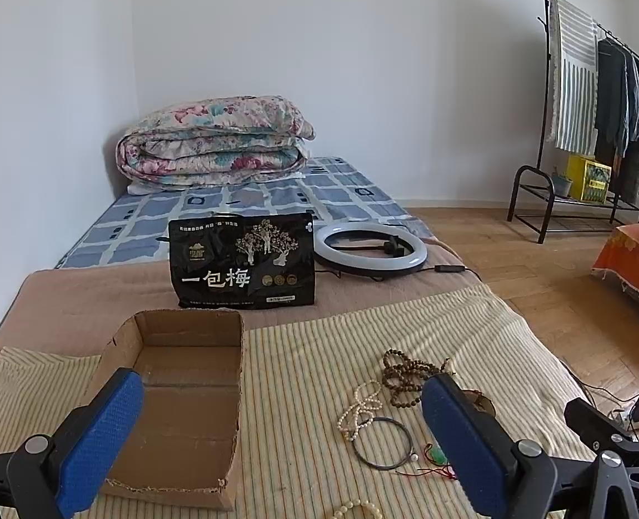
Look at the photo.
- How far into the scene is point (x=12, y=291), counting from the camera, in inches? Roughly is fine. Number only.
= 20
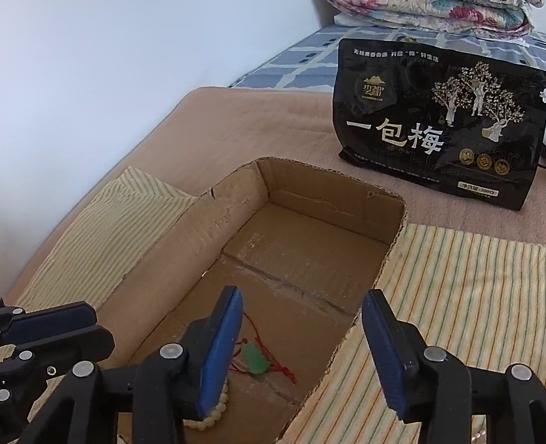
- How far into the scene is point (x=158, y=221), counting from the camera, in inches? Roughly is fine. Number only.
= 15
